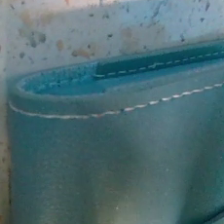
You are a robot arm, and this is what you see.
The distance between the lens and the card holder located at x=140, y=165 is 8.0 centimetres.
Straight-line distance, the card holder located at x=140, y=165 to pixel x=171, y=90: 1.6 centimetres.
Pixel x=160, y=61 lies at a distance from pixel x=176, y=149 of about 2.1 centimetres.
